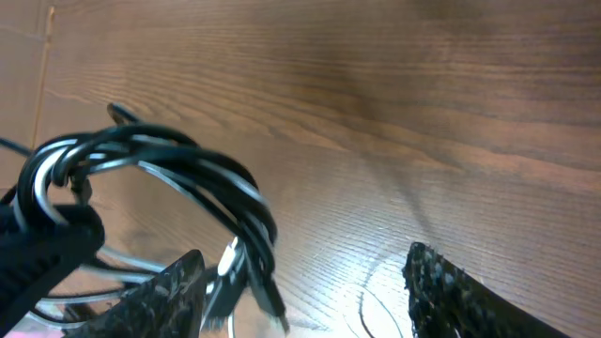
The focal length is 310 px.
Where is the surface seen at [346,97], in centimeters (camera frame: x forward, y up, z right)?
(30.6, 7.1, 4.9)

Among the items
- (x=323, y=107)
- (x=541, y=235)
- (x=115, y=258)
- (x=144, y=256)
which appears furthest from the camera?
(x=115, y=258)

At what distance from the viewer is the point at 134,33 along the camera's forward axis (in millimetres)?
535

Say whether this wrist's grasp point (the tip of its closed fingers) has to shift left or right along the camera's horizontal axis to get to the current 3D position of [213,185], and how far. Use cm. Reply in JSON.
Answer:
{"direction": "left", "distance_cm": 3.3}

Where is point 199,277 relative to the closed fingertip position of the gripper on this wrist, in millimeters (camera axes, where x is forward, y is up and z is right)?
(5, -1, -32)

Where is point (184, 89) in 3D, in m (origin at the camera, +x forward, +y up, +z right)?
(0.449, 0.115, -0.167)

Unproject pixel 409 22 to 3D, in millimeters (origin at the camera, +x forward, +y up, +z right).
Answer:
(276, 133, 102)

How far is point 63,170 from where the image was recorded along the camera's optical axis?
0.380ft

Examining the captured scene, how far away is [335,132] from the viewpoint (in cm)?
31.1

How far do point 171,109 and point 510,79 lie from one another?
16.76 inches

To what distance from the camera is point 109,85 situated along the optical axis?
0.575m

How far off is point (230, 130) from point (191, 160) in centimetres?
28.2

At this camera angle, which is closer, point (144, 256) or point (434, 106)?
point (434, 106)

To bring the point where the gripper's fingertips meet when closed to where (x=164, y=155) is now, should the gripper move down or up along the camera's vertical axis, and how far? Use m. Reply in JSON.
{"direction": "up", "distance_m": 0.039}

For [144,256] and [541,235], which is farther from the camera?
[144,256]

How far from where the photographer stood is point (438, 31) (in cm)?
26.2

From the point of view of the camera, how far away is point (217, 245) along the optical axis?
0.395 meters

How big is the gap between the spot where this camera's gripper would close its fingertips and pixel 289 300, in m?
0.260

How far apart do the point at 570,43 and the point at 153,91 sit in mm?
511

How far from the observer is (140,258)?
1.608 feet

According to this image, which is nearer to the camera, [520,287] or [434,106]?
[520,287]

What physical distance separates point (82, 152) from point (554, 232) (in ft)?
0.936

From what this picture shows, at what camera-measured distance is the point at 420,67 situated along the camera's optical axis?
0.883 feet

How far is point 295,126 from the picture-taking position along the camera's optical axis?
0.338m

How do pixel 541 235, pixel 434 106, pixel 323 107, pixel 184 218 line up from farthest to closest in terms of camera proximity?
pixel 184 218, pixel 323 107, pixel 434 106, pixel 541 235

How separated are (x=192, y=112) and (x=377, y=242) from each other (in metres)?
0.310

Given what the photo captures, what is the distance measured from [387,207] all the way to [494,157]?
94 millimetres
